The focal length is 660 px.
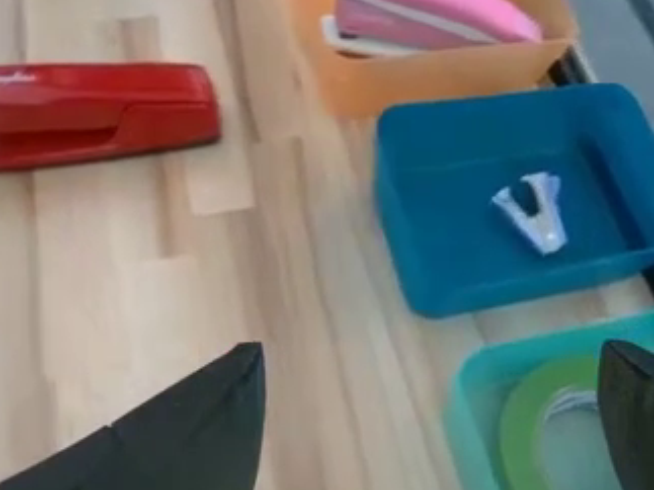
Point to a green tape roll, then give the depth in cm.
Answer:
[557, 456], 37.6 cm

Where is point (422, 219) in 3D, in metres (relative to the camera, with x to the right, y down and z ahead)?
(0.066, -0.017, 0.447)

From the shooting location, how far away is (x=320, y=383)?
389 millimetres

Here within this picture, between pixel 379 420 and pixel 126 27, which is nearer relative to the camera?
pixel 379 420

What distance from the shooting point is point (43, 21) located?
49.4cm

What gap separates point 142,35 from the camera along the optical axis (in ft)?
1.635

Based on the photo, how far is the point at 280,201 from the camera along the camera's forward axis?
44.4cm

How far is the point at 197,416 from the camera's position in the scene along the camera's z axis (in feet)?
0.254

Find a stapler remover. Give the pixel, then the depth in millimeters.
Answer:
(531, 219), 440 millimeters

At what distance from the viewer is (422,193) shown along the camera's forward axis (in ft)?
1.494

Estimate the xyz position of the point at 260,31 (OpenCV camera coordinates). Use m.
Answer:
(-0.050, -0.164, 0.513)

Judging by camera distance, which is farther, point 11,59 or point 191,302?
point 11,59

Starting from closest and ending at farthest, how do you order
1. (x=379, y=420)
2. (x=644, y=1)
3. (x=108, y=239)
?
(x=379, y=420) < (x=108, y=239) < (x=644, y=1)

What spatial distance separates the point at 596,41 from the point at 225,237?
164.2cm

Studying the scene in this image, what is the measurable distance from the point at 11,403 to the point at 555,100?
1.243ft

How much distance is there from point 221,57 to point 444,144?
7.10 inches

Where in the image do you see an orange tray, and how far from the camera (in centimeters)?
[403,82], 45.2 centimeters

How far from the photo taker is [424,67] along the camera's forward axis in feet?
1.451

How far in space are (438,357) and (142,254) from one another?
7.65 inches

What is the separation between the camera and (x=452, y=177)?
463mm
